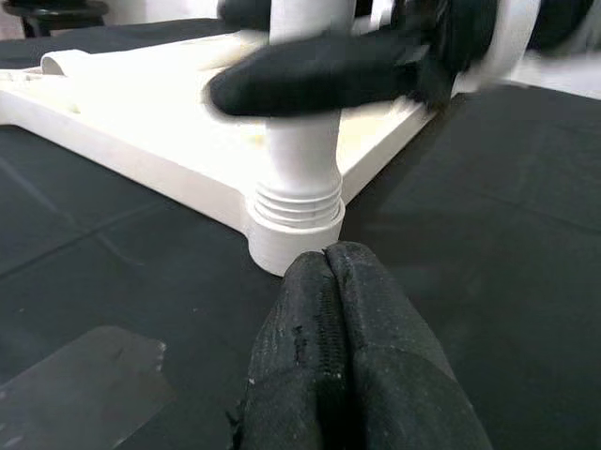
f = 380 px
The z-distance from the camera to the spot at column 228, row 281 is 0.21 m.
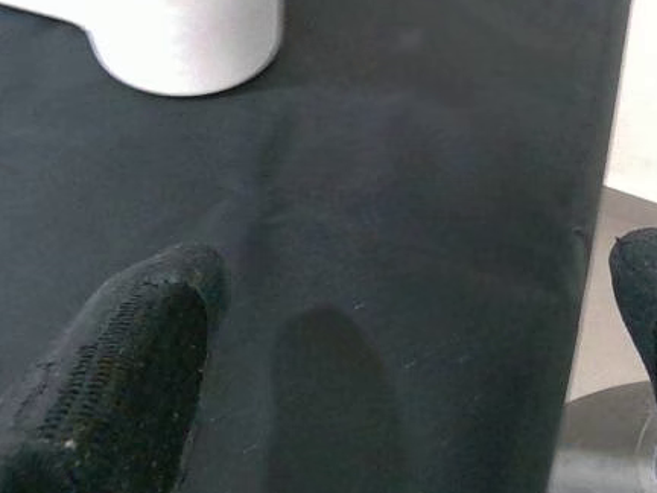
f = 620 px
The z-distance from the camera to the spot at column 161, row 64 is 0.19 m.
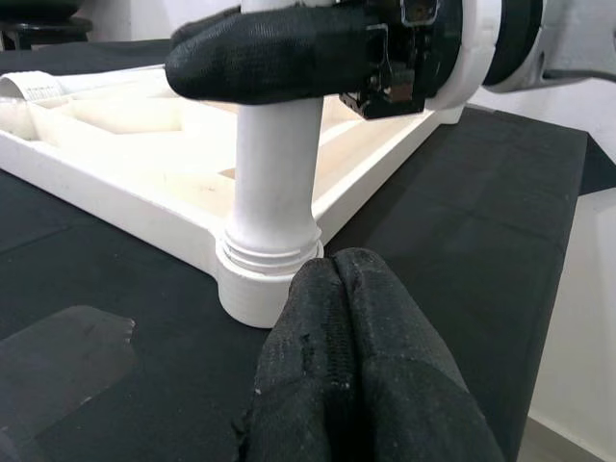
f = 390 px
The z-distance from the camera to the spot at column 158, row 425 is 0.14 m.
